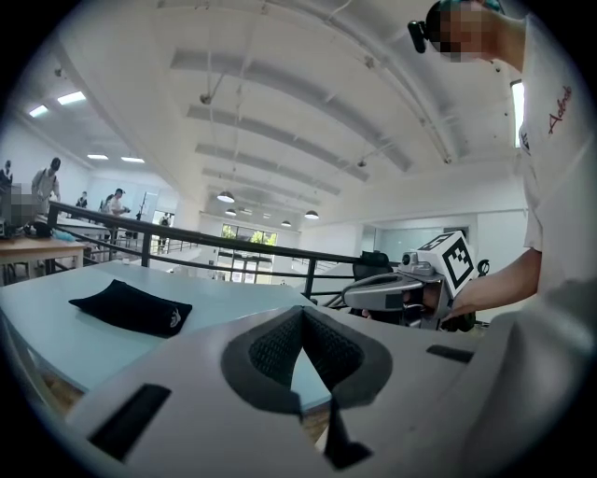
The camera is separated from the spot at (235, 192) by 6.07 meters.
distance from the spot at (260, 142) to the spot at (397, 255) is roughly 6.31 meters
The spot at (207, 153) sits 3.77 meters from the camera.
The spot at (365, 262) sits 1.53 meters from the camera.
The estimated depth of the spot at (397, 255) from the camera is 5.01 meters.
